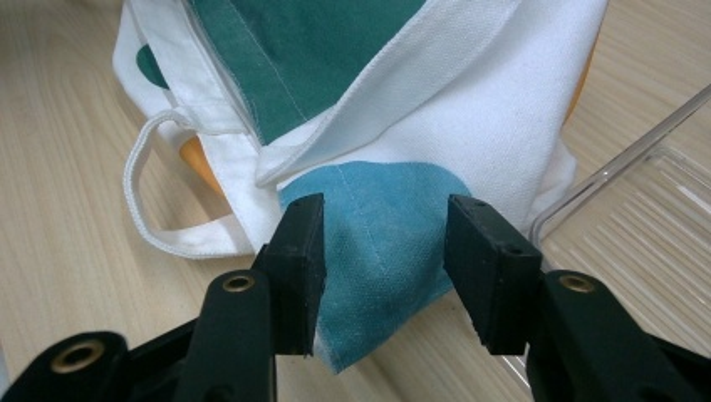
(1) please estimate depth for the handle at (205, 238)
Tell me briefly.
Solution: Estimated at 0.160m.
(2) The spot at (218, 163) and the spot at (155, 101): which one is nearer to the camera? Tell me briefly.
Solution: Looks like the spot at (218, 163).
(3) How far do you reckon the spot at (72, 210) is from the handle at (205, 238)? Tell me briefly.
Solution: My estimate is 0.084m.
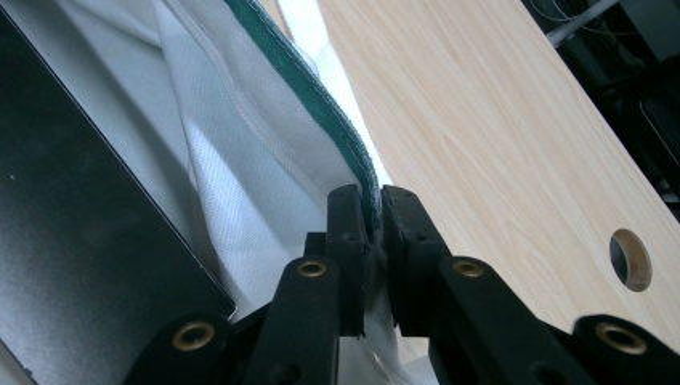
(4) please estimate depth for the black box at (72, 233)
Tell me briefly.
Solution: Estimated at 0.098m.
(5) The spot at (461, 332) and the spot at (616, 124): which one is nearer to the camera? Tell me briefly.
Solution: Looks like the spot at (461, 332).
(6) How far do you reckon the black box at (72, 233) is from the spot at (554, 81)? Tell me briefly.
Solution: My estimate is 0.347m.
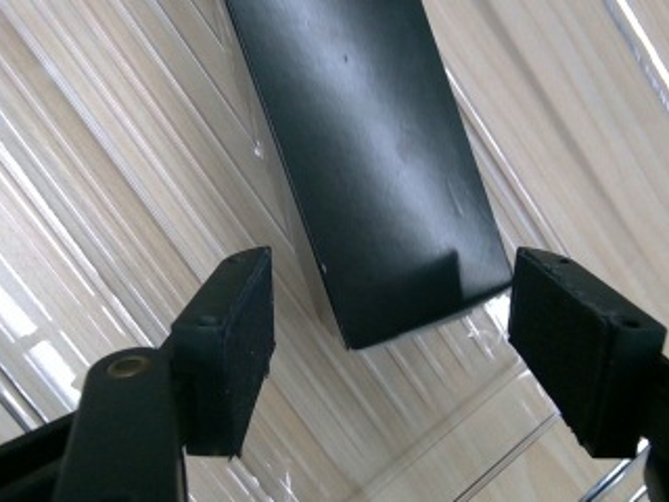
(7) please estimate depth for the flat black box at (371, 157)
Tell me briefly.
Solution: Estimated at 0.123m.
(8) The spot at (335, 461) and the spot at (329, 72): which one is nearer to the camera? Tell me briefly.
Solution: Looks like the spot at (329, 72).
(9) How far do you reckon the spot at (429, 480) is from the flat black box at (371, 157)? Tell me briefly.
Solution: My estimate is 0.128m.
